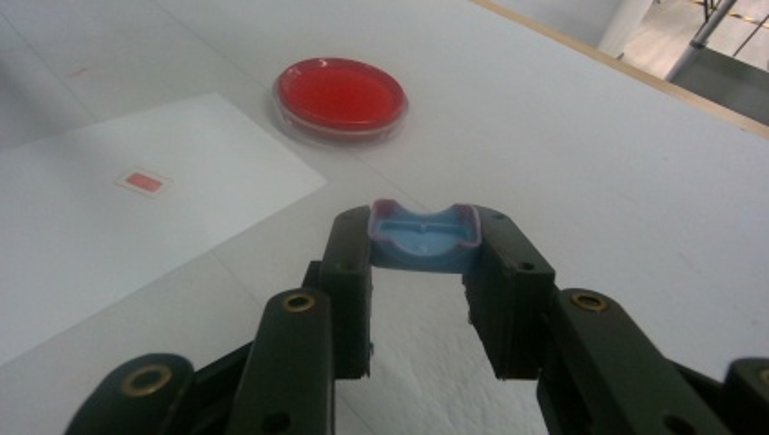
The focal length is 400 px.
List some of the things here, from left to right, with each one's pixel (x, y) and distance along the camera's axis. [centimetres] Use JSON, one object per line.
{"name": "white paper sheet", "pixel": [91, 216], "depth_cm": 16.0}
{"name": "red round dish", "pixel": [329, 98], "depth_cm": 22.7}

